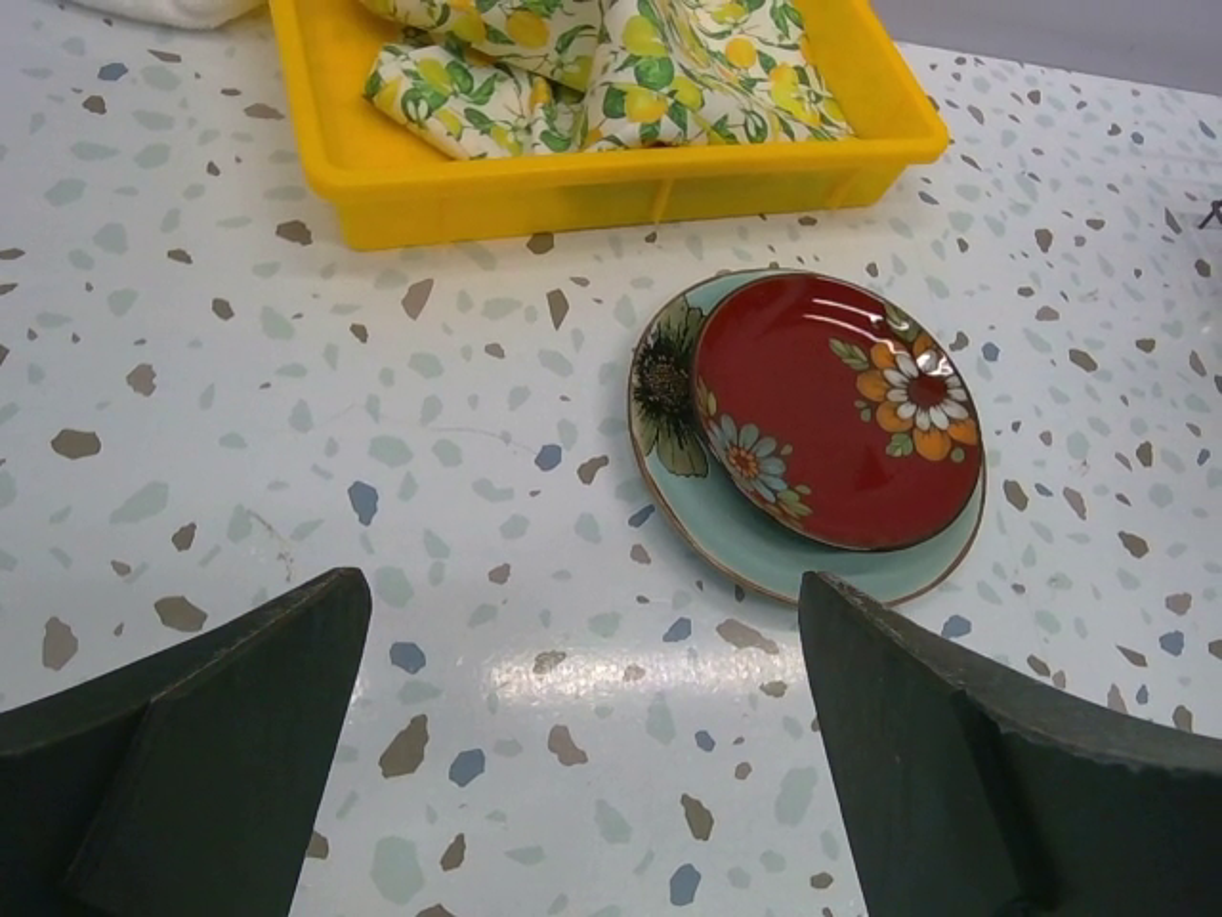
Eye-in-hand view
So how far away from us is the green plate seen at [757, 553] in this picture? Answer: 34.7 cm.
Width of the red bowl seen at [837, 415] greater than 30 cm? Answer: No.
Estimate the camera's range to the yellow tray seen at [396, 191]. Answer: 34.5 cm.
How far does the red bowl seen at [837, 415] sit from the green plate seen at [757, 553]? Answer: 8.9 cm.
